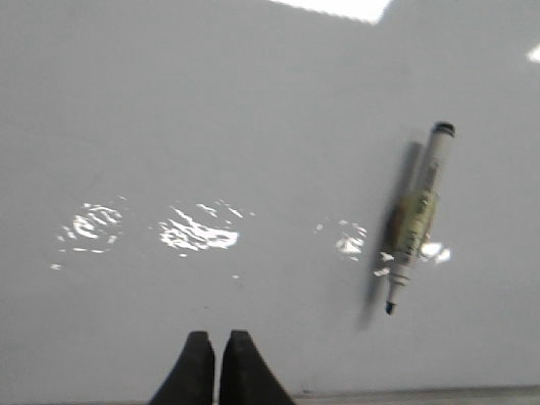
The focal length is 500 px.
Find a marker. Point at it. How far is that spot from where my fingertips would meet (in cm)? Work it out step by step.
Where the fingertips would meet: pixel (219, 367), depth ≈ 11.6 cm
Marker: pixel (416, 208), depth ≈ 32.6 cm
Ahead = object depth - fingertip depth = 32.6 - 11.6 = 21.0 cm
Right of the fingertips ≈ 12.7 cm
Down from the fingertips ≈ -4.3 cm
Straight-line distance = sqrt(ahead^2 + right^2 + down^2) = sqrt(21.0^2 + 12.7^2 + (-4.3)^2) = 24.9 cm
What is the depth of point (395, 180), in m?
0.340
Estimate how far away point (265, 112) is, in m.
0.307
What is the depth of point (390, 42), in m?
0.333
